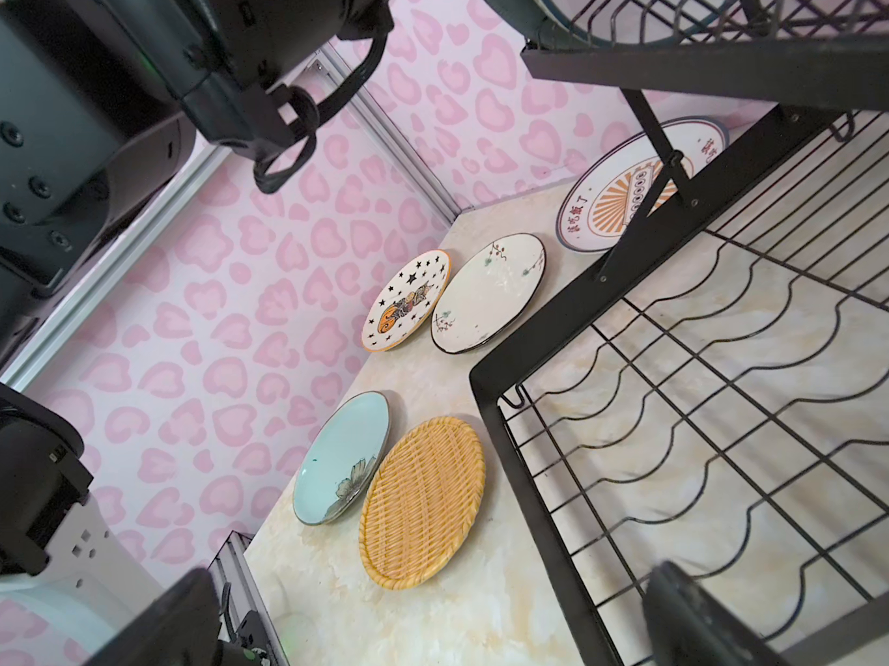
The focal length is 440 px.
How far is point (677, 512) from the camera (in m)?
0.289
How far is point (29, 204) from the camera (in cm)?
13.0
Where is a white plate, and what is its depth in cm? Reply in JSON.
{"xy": [493, 286], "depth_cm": 63.8}
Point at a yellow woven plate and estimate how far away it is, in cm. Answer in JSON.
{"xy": [419, 511], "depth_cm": 47.2}
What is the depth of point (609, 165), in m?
0.590
